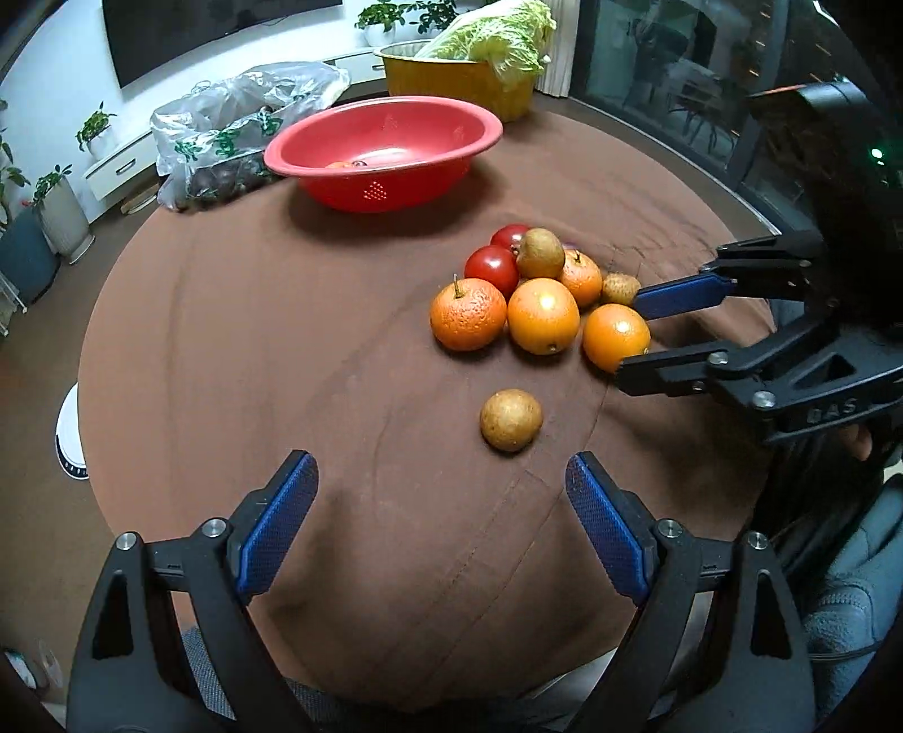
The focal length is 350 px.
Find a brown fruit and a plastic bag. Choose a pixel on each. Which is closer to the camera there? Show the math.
Brown fruit: pixel (512, 413), depth ≈ 13.9 cm
Plastic bag: pixel (211, 136), depth ≈ 22.3 cm
Comparison: 13.9 < 22.3
Closer to the camera: brown fruit
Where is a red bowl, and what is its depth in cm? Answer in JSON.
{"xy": [418, 146], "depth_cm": 30.8}
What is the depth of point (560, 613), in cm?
11.2
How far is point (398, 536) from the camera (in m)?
0.132
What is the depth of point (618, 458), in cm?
14.8
